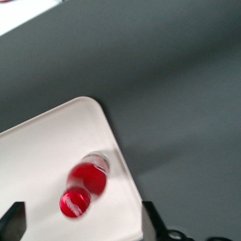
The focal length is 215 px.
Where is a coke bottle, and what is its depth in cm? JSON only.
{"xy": [83, 190], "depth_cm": 22.7}
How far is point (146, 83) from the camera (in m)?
0.366
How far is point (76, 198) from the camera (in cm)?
21.7
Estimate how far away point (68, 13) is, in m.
0.374
